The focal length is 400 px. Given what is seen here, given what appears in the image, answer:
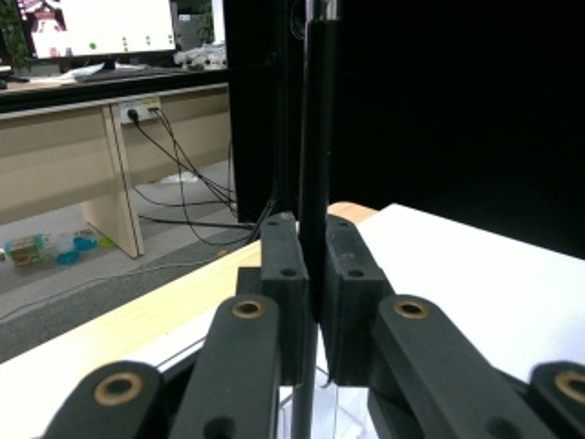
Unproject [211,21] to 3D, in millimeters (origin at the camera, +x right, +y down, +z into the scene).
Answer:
(-510, -1239, 2445)

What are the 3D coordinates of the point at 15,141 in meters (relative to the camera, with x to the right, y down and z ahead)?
(-0.898, -0.252, 1.232)

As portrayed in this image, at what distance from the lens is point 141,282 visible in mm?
1588

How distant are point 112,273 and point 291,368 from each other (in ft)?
5.72

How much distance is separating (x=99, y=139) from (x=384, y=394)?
1.56 meters

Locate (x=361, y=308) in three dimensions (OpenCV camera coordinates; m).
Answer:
(0.014, 0.018, 0.081)

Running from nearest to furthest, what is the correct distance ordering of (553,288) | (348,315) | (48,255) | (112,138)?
1. (348,315)
2. (553,288)
3. (112,138)
4. (48,255)

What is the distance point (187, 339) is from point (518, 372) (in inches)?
10.92

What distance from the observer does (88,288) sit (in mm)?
1551

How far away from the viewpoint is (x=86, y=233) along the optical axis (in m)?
1.89

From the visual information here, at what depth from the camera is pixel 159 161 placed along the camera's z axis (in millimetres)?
1616

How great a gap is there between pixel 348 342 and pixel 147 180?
5.423ft

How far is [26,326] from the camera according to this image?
1.35m

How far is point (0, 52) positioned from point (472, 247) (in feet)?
5.77

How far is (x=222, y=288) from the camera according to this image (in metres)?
0.46

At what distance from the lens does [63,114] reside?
130.3cm

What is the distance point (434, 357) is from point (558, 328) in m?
0.38

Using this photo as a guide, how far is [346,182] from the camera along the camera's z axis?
1.28 m

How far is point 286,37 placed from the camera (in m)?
1.25

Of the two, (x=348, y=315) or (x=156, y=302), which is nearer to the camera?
(x=348, y=315)

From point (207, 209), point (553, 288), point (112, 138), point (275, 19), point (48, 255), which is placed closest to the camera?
point (553, 288)

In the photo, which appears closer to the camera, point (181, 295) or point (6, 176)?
point (181, 295)

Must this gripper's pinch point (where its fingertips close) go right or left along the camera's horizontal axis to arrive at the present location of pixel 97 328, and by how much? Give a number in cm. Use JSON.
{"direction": "left", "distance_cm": 20.3}

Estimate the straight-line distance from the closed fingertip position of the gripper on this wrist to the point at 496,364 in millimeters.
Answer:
292

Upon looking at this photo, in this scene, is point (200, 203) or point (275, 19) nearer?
point (275, 19)

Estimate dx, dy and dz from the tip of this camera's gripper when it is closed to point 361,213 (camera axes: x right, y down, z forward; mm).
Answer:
(102, -17, 510)

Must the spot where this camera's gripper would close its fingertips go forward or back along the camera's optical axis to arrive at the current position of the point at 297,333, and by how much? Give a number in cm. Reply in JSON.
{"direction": "back", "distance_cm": 3.2}
